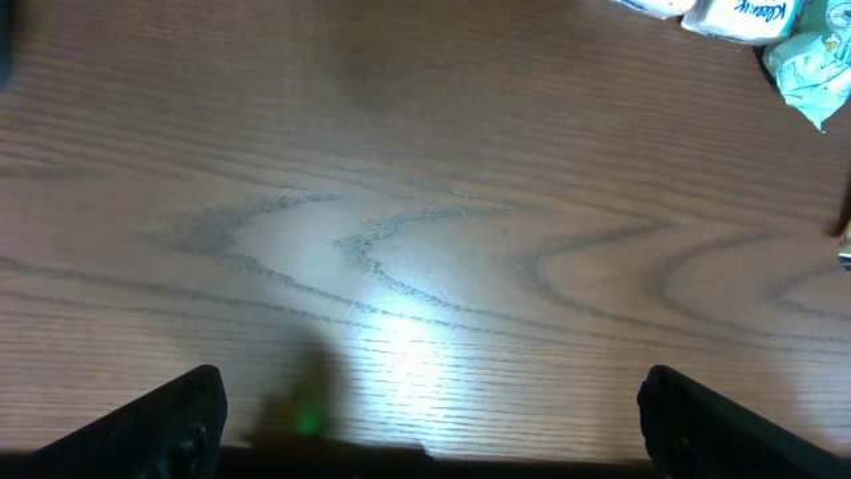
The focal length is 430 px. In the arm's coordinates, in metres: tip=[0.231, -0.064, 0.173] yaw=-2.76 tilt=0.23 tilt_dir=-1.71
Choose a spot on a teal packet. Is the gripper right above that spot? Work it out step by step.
Teal packet: at (807, 60)
Spot straight below the gripper: (392, 221)
Gap right in the picture: about 0.238 m
Gap up in the picture: about 0.096 m
Picture right, in the arm's axes = (cos(yaw), sin(yaw)) = (cos(-2.76), sin(-2.76)) = (-0.928, -0.372)
Picture up, in the arm's axes = (-sin(yaw), cos(yaw)) = (0.372, -0.928)
Move = gap right * picture right + gap up * picture up = 0.238 * (-0.928, -0.372) + 0.096 * (0.372, -0.928) = (-0.185, -0.178) m
New position = tip + move = (0.231, -0.064) + (-0.185, -0.178) = (0.046, -0.242) m
Length of the move = sqrt((-0.185)^2 + (-0.178)^2) = 0.257 m
Lined up (within 0.02 m)? 0.257 >= 0.02, so no
